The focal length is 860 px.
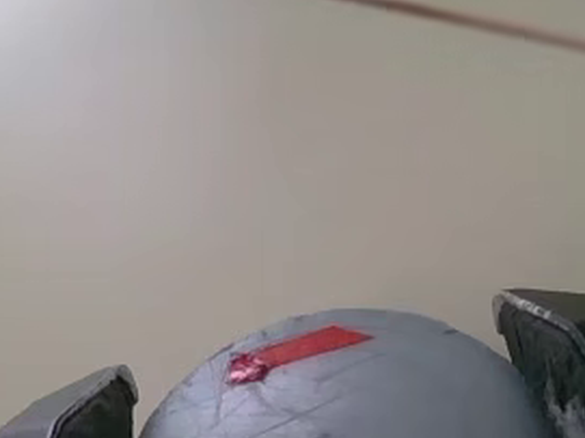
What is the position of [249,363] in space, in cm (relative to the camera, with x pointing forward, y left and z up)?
(9.1, 0.5, -1.6)

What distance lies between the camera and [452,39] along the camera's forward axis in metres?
0.207

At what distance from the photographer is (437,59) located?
0.200 meters

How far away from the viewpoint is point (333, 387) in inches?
3.45

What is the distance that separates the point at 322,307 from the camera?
12.8cm

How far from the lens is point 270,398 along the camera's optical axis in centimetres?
8.7

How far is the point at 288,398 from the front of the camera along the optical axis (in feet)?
0.284

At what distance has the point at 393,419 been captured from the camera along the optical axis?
0.083 meters

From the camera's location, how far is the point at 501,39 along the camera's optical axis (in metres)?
0.206

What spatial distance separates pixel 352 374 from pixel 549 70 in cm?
12.4

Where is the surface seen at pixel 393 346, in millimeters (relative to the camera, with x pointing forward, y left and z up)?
(93, -11, -14)

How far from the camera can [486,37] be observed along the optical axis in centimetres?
20.7

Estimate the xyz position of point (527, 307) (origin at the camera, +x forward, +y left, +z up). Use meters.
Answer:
(0.086, -0.023, -0.009)
